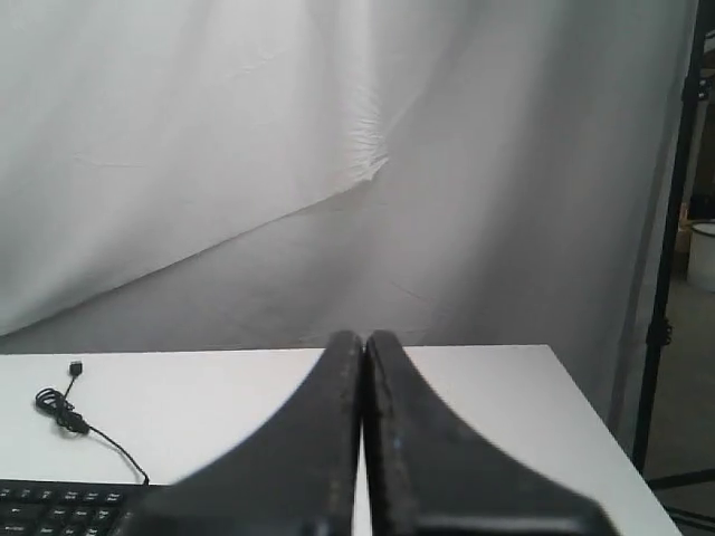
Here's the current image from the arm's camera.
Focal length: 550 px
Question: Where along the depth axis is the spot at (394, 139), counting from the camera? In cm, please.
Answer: 92.1

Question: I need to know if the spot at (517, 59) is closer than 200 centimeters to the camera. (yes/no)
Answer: yes

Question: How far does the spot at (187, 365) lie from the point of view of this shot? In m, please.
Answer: 0.740

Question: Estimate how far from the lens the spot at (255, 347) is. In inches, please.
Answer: 40.2

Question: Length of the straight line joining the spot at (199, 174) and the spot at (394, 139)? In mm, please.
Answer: 329

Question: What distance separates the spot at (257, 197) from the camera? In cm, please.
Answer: 92.7

